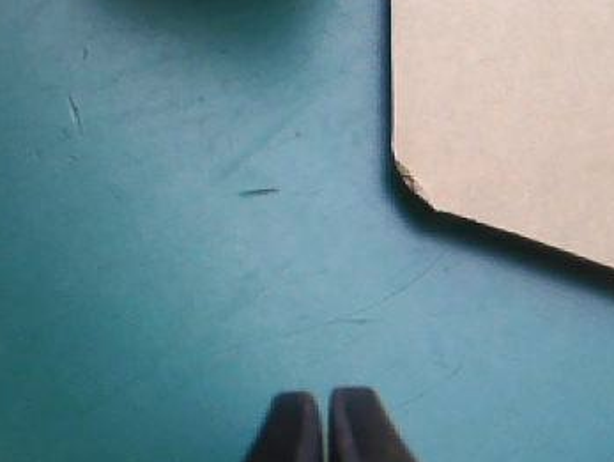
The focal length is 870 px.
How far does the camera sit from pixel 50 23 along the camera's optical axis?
0.229 meters

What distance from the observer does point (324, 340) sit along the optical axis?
0.212 m

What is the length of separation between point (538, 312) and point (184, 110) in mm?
103

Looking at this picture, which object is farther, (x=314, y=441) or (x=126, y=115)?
(x=126, y=115)

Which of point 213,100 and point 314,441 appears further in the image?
point 213,100

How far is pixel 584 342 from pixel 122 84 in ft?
0.437

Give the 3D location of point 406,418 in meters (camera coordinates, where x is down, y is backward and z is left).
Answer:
(0.045, -0.209, -0.024)

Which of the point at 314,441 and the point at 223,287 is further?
the point at 223,287

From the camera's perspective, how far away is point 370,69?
0.754 ft

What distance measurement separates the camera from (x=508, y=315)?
215 millimetres

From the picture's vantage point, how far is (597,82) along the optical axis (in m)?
0.231

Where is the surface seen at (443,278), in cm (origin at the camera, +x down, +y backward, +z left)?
(1.2, -21.7, -3.4)

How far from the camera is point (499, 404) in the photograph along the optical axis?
0.689ft

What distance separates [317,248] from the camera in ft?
0.714

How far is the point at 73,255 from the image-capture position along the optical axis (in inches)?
8.47

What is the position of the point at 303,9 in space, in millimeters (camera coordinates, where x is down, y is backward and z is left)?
(-59, -233, 1)

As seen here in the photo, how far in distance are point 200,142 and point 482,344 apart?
3.41 inches

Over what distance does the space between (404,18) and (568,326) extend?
9.1cm

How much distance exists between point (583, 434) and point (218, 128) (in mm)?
117

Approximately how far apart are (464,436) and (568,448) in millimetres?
25

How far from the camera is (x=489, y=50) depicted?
0.232m
